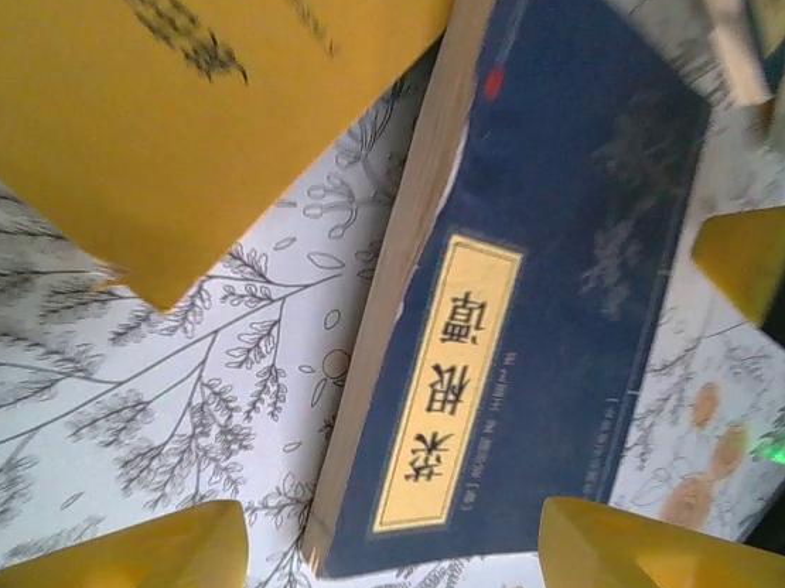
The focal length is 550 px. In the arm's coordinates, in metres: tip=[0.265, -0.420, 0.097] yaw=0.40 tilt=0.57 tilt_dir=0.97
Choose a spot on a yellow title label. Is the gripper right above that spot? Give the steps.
Yellow title label: at (451, 378)
Spot straight below the gripper: (269, 407)
Error right in the image ~ 0.052 m
Error up in the image ~ 0.005 m
Image right, in the arm's axes = (cos(yaw), sin(yaw)) = (cos(0.40), sin(0.40)) = (0.921, 0.389)
Image up, in the arm's axes = (-sin(yaw), cos(yaw)) = (-0.389, 0.921)
Move = error right * image right + error up * image up = 0.052 * (0.921, 0.389) + 0.005 * (-0.389, 0.921) = (0.046, 0.025) m
New position = tip + move = (0.265, -0.420) + (0.046, 0.025) = (0.311, -0.395) m
Distance to move = sqrt(0.046**2 + 0.025**2) = 0.052 m
Lined up (within 0.02 m)? 0.052 >= 0.02, so no
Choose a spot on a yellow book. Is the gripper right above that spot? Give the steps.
Yellow book: at (169, 109)
Spot straight below the gripper: (269, 407)
Error right in the image ~ -0.024 m
Error up in the image ~ 0.076 m
Image right, in the arm's axes = (cos(yaw), sin(yaw)) = (cos(0.40), sin(0.40)) = (0.921, 0.389)
Image up, in the arm's axes = (-sin(yaw), cos(yaw)) = (-0.389, 0.921)
Move = error right * image right + error up * image up = -0.024 * (0.921, 0.389) + 0.076 * (-0.389, 0.921) = (-0.052, 0.061) m
New position = tip + move = (0.265, -0.420) + (-0.052, 0.061) = (0.213, -0.359) m
Distance to move = sqrt((-0.052)**2 + 0.061**2) = 0.080 m
Lined up (within 0.02 m)? 0.080 >= 0.02, so no
